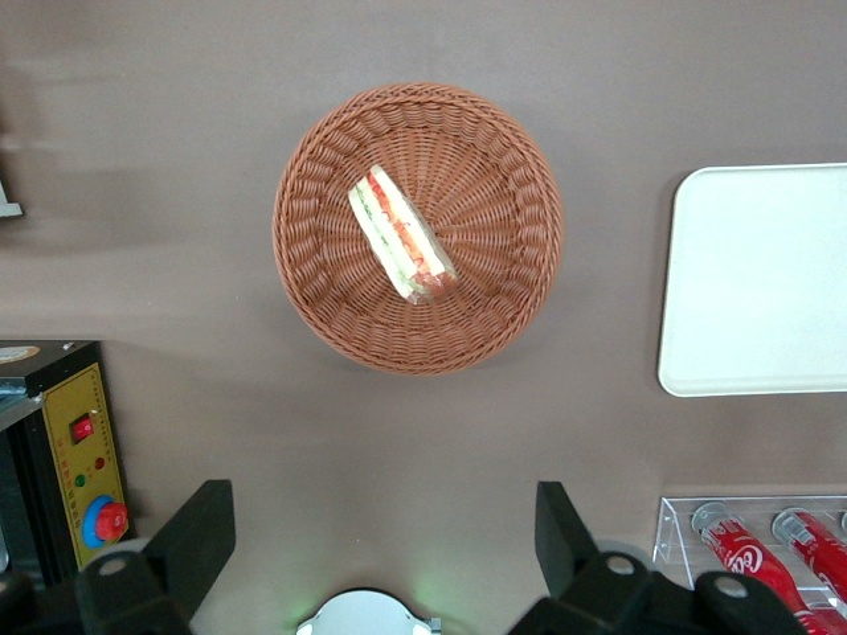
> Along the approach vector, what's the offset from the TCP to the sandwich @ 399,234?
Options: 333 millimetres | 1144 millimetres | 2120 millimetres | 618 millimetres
333 millimetres
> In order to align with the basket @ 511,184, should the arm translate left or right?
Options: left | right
right
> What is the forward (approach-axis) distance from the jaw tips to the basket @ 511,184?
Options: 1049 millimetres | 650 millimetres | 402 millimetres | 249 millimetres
402 millimetres
